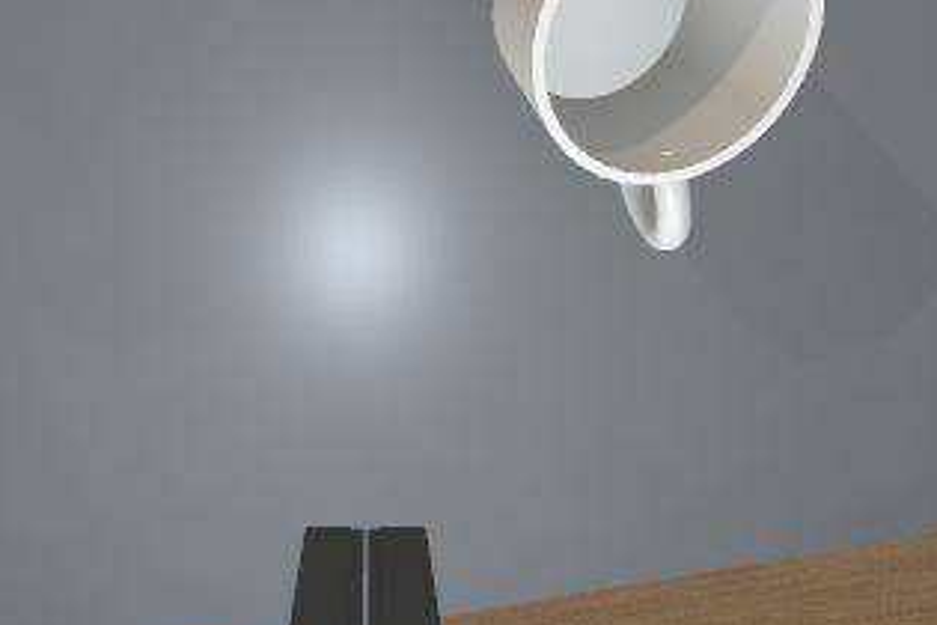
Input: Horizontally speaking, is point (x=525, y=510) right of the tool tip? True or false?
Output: true
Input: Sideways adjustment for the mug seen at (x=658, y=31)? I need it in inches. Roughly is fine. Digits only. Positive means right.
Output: 4
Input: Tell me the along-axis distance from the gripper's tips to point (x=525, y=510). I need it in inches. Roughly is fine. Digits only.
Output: 7
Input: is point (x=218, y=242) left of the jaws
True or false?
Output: true
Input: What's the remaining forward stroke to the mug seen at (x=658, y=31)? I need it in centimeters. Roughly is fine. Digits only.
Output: 18
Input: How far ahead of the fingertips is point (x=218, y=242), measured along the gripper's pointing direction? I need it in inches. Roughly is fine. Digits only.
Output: 8
